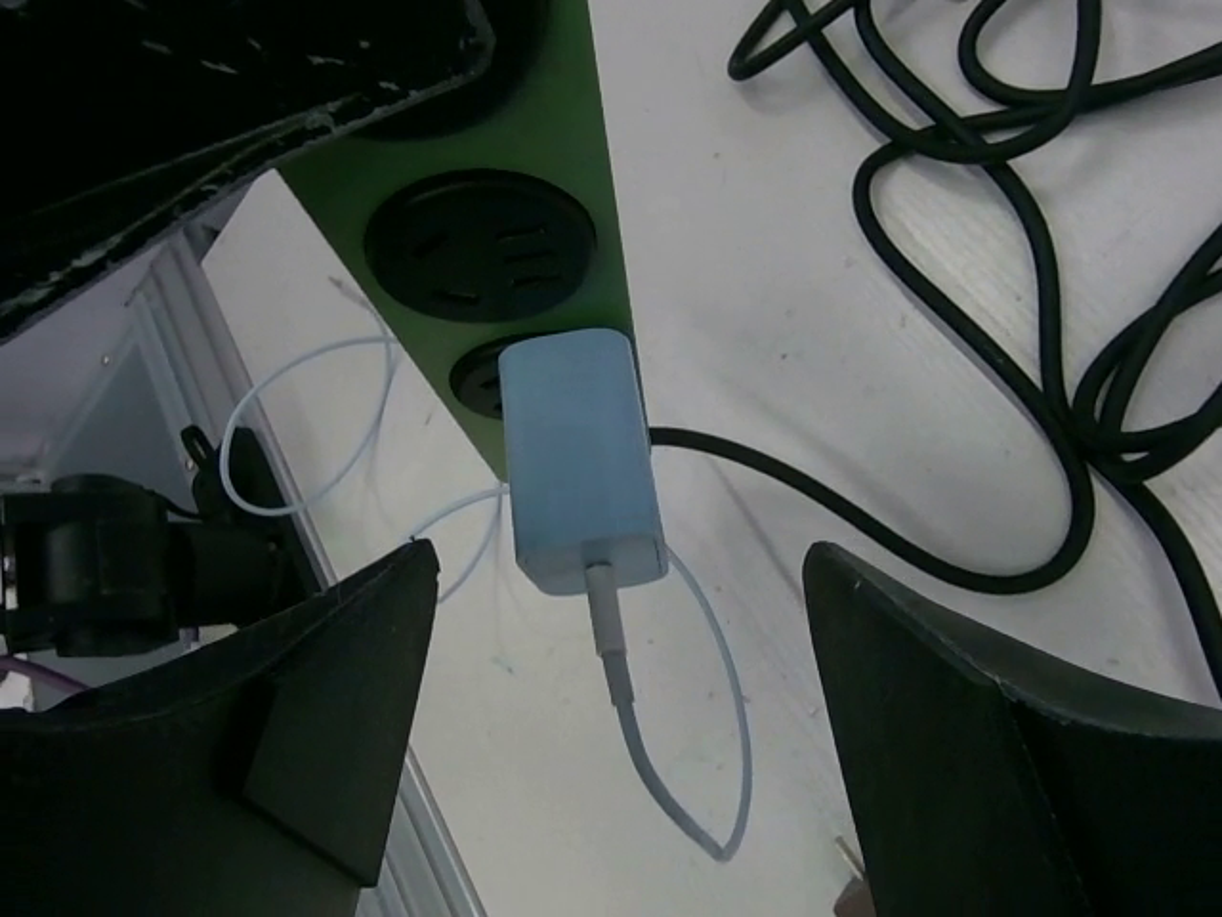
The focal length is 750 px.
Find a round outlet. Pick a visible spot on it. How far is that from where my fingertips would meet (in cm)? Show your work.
Where the fingertips would meet: pixel (619, 561), depth ≈ 14.9 cm
Round outlet: pixel (468, 247), depth ≈ 11.8 cm
Ahead = object depth - fingertip depth = 11.8 - 14.9 = -3.1 cm
Right of the fingertips ≈ -2.3 cm
Down from the fingertips ≈ -5.3 cm
Straight-line distance = √(ahead² + right² + down²) = √((-3.1)² + (-2.3)² + (-5.3)²) = 6.6 cm
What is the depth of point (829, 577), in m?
0.131
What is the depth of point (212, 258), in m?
0.560
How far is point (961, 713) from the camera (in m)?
0.080
